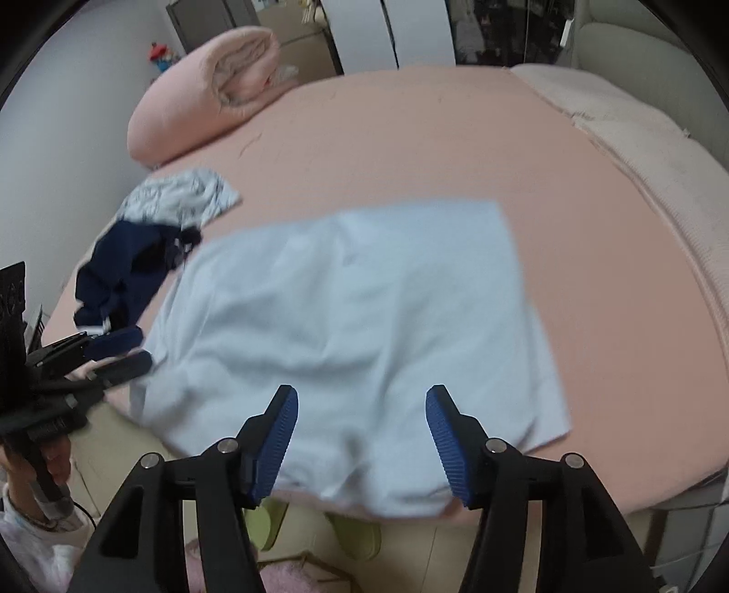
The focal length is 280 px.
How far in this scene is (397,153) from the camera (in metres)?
0.364

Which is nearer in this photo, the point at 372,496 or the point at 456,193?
the point at 372,496

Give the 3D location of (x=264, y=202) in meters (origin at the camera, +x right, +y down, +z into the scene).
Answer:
(-0.147, -0.168, 0.367)

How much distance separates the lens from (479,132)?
369 millimetres

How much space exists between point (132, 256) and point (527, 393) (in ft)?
1.516

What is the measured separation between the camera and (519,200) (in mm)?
264

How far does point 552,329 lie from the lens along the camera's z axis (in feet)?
0.605

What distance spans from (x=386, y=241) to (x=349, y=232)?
32mm

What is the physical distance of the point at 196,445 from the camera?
162mm

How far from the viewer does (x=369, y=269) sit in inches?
6.83

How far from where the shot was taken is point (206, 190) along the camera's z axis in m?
0.396

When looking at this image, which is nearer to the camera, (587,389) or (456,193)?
(587,389)

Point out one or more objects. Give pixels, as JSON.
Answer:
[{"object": "rolled pink quilt", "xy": [205, 91]}]

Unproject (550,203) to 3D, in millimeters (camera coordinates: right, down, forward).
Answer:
(214, -132, 253)

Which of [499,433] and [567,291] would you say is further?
[567,291]

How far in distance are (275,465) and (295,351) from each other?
92 mm

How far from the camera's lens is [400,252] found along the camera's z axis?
0.170 metres

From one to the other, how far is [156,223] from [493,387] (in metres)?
0.468
